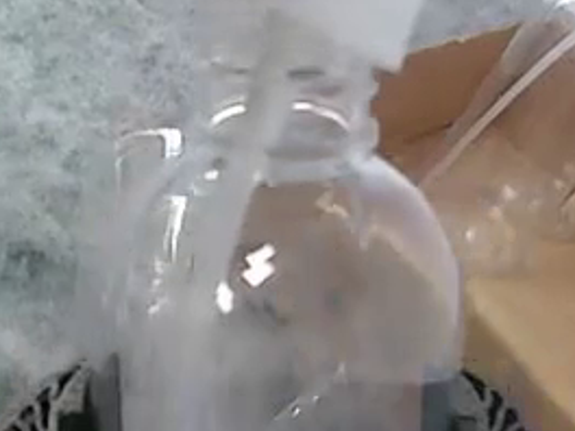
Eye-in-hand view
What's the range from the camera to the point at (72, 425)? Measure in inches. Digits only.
4.7
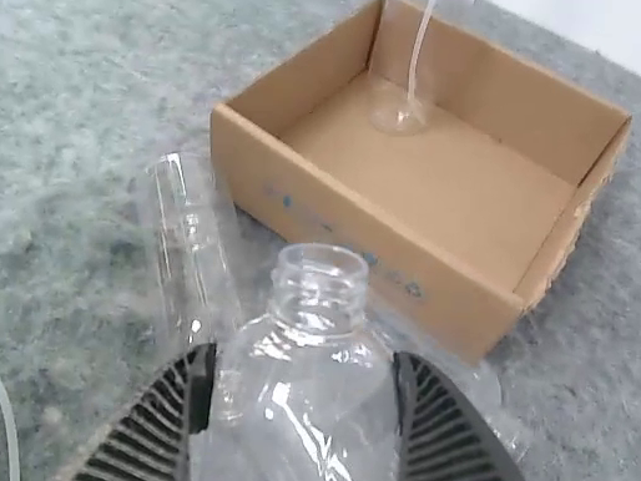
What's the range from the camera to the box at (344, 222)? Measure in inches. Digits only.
11.2
